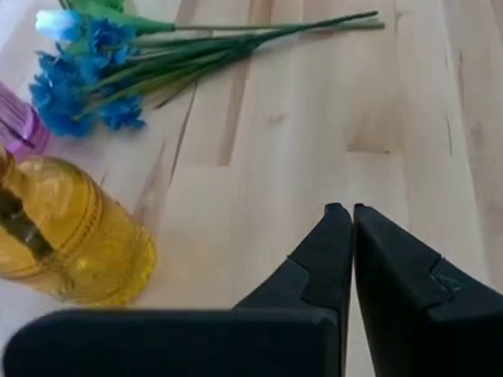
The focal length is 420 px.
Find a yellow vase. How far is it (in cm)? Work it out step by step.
Location: (63, 244)
Endpoints: (21, 282), (66, 162)
Size in pixels = sqrt((66 - 21)**2 + (282 - 162)**2) = 128 px
Actual size ~ 6.4 cm
Distance = focal length * actual size / size in pixels = 420 * 6.4 / 128 = 21.0 cm
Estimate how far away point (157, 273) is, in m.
0.276
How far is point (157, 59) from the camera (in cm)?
36.1
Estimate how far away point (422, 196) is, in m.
0.288
